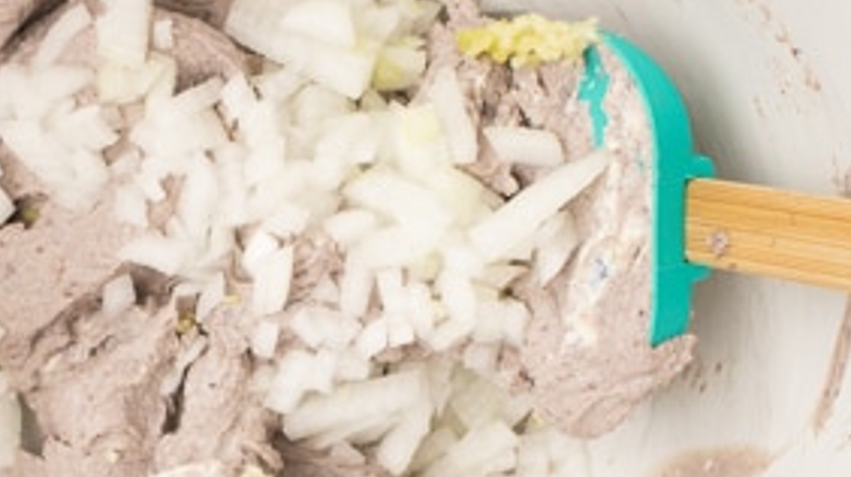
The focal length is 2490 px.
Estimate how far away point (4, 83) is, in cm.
46.2
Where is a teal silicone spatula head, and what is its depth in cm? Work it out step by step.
Pixel: (662, 164)
Opposite edges: (626, 40), (689, 327)
Apparent size = √((689 − 626)² + (327 − 40)²) = 294 px
Actual size ≈ 5.2 cm
Distance from the camera = focal length × actual size ÷ apparent size = 2490 × 5.2 ÷ 294 = 44.0 cm
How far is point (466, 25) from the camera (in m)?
0.47
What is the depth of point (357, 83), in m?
0.47
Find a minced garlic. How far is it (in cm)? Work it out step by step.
Pixel: (526, 40)
Opposite edges: (457, 40), (596, 37)
Apparent size = √((596 − 457)² + (40 − 37)²) = 139 px
Actual size ≈ 2.6 cm
Distance from the camera = focal length × actual size ÷ apparent size = 2490 × 2.6 ÷ 139 = 46.6 cm
